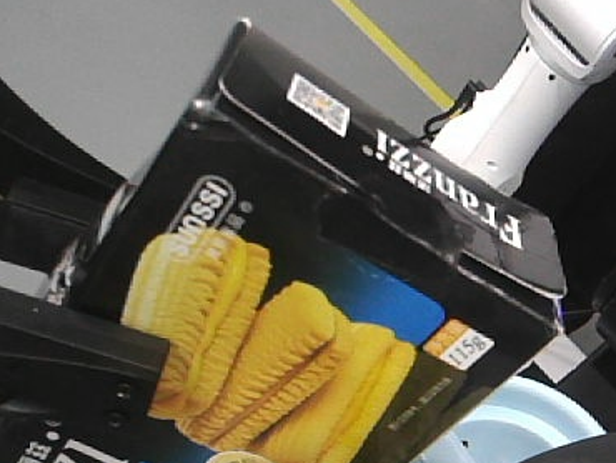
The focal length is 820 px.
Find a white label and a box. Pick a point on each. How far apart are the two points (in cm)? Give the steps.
White label: pixel (307, 97), depth ≈ 17.5 cm
Box: pixel (353, 290), depth ≈ 17.2 cm
Offset across the image ≈ 4.2 cm
Depth offset = 17.5 − 17.2 = 0.3 cm
Straight-line distance = √(offset across the image² + depth offset²) = √(4.2² + 0.3²) = 4.2 cm
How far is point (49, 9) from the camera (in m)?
1.66
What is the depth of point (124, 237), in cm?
16.7
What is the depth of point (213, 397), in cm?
19.5
